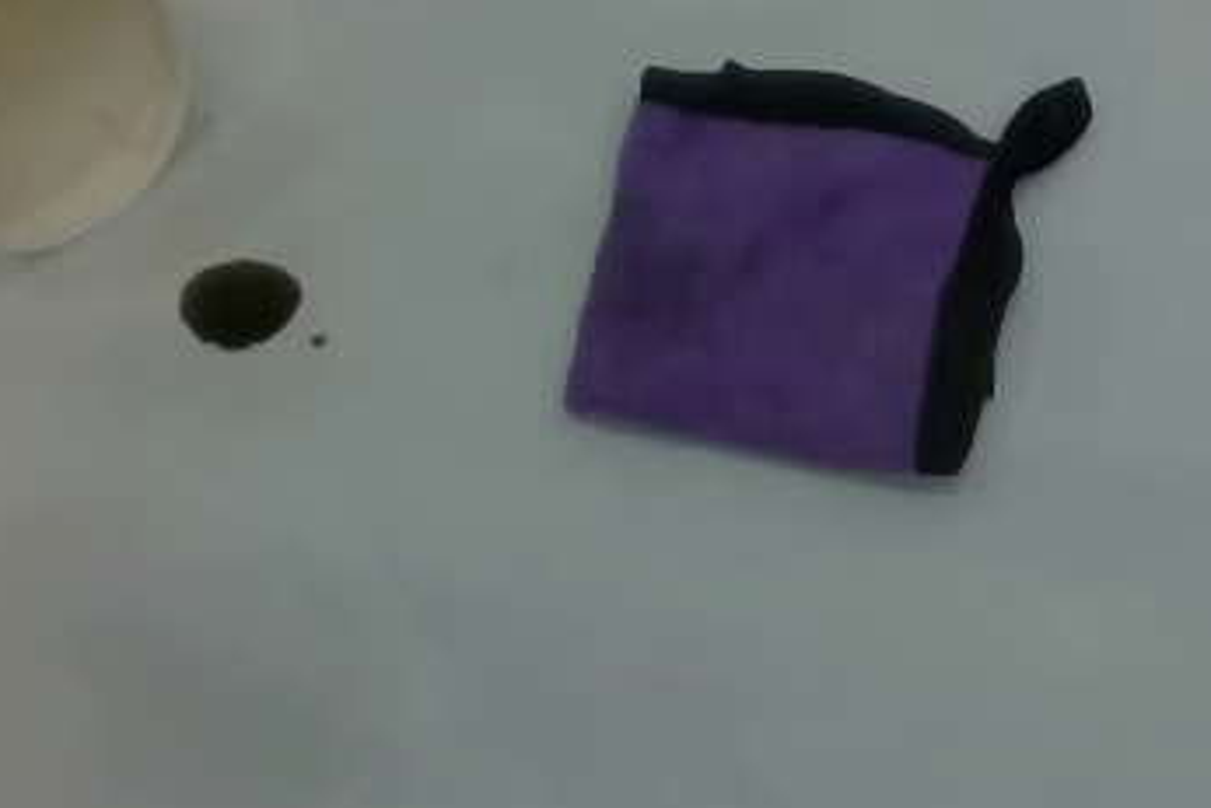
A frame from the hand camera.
- the stain at (236, 302) real width: 0.034 m
